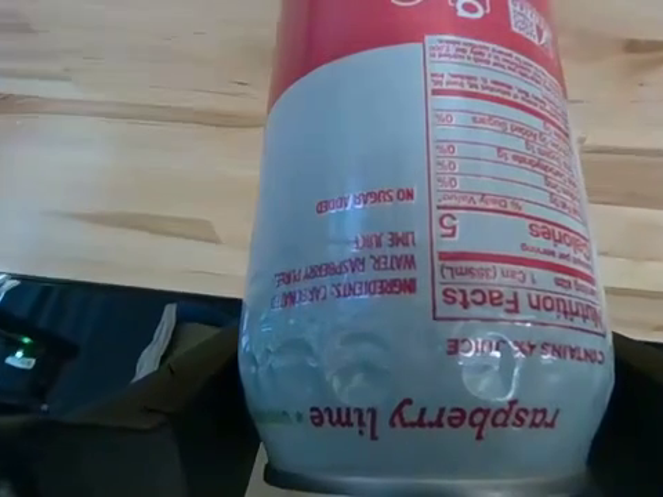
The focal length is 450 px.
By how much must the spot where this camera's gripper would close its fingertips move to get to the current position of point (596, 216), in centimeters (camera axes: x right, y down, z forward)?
(11.2, -3.5, 10.7)

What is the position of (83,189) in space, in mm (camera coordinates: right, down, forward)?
(-145, -35, 280)

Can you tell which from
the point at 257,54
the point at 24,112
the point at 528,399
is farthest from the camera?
the point at 24,112

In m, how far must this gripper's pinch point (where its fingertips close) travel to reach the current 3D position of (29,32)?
0.180

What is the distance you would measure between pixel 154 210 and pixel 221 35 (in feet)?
0.505

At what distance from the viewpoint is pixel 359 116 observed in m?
0.077

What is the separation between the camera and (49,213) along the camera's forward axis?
0.318 meters

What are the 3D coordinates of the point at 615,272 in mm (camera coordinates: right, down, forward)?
(178, 15, 262)

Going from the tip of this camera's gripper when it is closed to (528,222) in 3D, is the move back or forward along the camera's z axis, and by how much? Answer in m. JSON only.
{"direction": "back", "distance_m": 0.037}

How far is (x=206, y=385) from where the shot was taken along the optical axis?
0.070 meters

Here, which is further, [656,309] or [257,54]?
[656,309]

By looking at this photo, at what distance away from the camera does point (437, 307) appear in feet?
0.210

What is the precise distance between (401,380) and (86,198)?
0.280m

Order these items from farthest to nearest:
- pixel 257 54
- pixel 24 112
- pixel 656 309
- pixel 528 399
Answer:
pixel 656 309 → pixel 24 112 → pixel 257 54 → pixel 528 399

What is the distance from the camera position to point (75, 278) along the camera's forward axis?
1.426 ft

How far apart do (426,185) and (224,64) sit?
130 mm

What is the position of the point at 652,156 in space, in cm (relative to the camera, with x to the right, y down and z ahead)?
(13.3, -3.8, 17.1)

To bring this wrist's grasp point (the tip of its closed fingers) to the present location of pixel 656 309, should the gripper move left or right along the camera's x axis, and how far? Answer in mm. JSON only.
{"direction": "right", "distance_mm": 212}

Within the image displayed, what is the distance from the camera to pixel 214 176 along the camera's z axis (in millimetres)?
242

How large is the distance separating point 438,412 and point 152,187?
238 mm

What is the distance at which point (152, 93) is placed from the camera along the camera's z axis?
0.636ft

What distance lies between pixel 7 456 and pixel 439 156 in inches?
2.49

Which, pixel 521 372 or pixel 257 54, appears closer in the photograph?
pixel 521 372

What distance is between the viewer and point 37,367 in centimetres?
62.6

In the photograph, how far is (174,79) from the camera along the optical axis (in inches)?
7.25

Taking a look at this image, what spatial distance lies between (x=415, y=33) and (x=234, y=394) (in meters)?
0.071

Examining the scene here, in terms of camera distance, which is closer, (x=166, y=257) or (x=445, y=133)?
(x=445, y=133)
